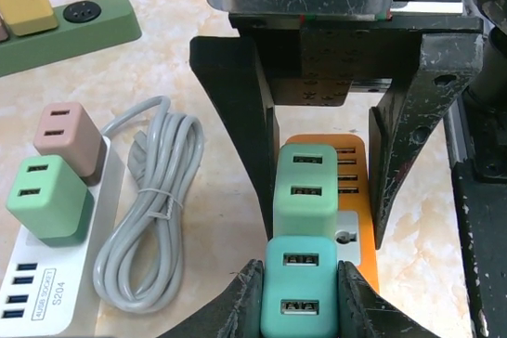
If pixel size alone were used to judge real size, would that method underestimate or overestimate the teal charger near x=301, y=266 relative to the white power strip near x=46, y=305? Overestimate.
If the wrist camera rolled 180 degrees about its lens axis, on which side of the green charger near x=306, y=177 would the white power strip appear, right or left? Right.
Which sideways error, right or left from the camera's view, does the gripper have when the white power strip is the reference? Right.
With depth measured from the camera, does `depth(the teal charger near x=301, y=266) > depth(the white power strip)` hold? No.
